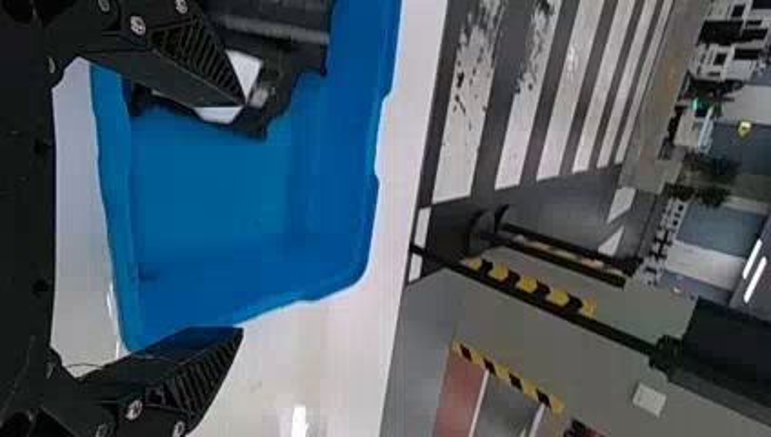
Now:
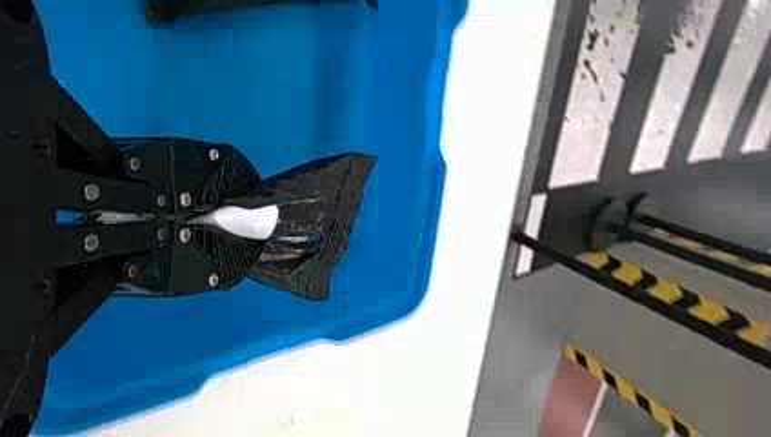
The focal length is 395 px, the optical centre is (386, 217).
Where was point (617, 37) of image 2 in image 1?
[478, 78]
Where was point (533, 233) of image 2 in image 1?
[421, 243]
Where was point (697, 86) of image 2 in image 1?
[538, 119]
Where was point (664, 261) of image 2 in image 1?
[524, 261]
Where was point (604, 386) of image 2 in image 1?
[486, 374]
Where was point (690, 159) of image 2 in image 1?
[537, 177]
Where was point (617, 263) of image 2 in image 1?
[489, 265]
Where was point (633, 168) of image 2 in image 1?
[497, 185]
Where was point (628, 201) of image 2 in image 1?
[495, 212]
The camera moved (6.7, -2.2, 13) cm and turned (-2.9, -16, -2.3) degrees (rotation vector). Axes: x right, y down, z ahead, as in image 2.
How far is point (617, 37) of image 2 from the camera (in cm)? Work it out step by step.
In image 1: (478, 78)
Lens distortion: small
Corrected for the turn = (478, 78) rotated by (2.9, 16, 2.3) degrees = (617, 44)
Disparity in y = 44 - 37 = 7 px, too small to triangulate
Depth by eye: about 167.7 cm
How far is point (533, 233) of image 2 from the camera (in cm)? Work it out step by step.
In image 1: (421, 243)
Lens distortion: small
Corrected for the turn = (421, 243) rotated by (2.9, 16, 2.3) degrees = (537, 228)
Disparity in y = 228 - 233 = -5 px, too small to triangulate
Depth by eye: about 187.3 cm
